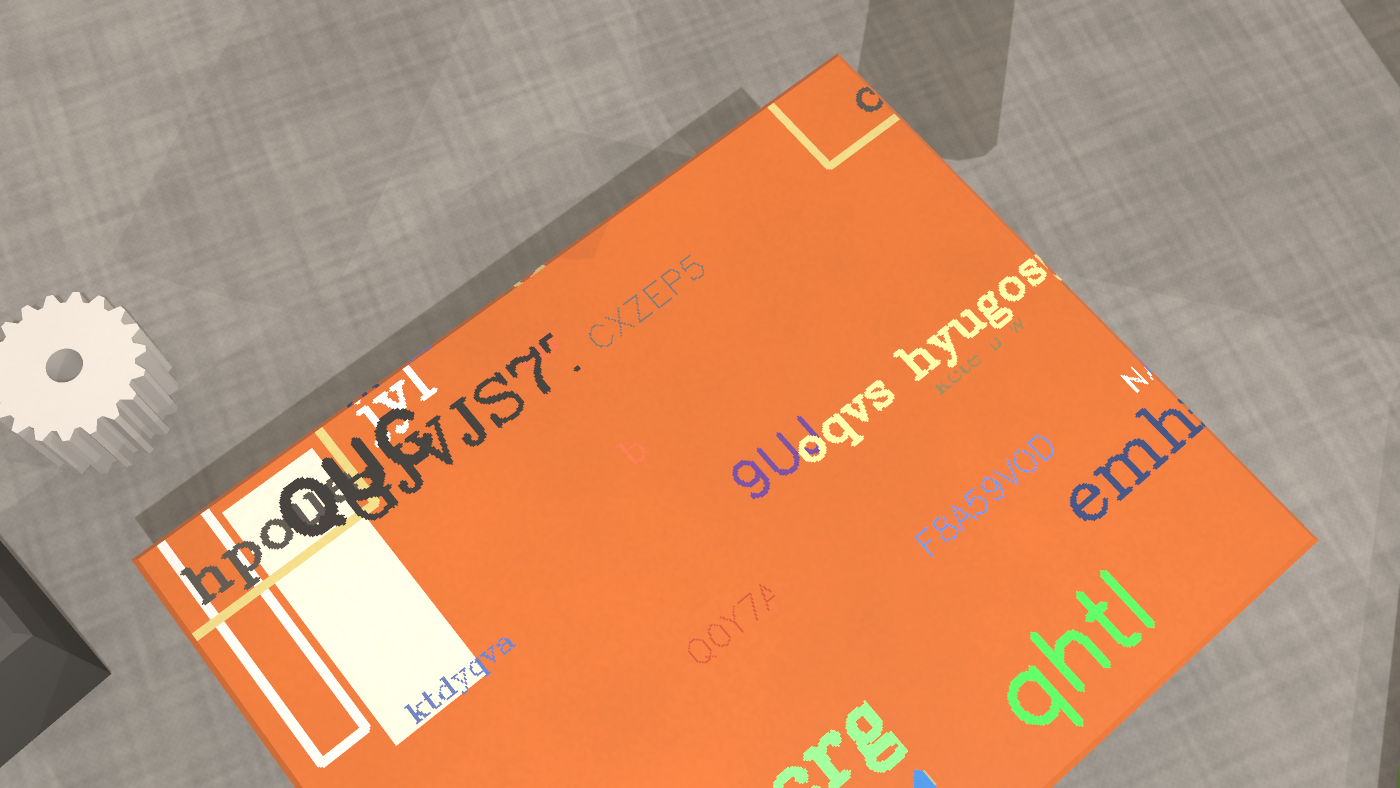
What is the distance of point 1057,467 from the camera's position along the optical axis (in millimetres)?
192

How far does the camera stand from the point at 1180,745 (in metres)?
0.22

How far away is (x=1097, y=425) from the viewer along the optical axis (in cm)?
19.4

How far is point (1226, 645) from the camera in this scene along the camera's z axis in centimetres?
22.5

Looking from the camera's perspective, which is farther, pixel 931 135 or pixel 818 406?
pixel 931 135

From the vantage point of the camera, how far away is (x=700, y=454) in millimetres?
191

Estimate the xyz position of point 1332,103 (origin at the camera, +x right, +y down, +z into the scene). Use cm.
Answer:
(11.1, -5.1, 25.9)

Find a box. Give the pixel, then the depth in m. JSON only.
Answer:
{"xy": [737, 505], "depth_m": 0.189}

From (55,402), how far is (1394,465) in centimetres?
20.7

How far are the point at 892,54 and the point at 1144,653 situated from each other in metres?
0.12

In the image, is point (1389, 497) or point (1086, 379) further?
point (1389, 497)

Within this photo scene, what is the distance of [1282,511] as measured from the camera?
0.19 m

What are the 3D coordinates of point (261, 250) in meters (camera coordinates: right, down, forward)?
(-0.072, -0.024, 0.243)

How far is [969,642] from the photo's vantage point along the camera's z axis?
0.18 metres

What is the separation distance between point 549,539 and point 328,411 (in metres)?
0.06

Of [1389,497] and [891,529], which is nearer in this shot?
[891,529]

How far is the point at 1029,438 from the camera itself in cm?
19.4
